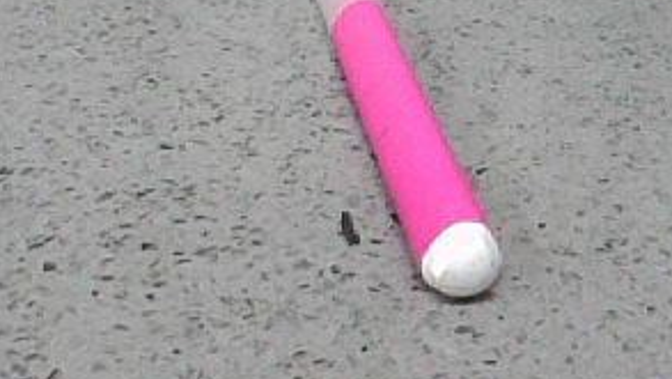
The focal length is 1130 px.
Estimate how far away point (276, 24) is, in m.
0.29
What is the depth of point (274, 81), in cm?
27.1
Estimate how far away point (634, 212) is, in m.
0.24
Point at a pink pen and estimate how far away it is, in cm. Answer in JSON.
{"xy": [402, 127], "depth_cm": 23.6}
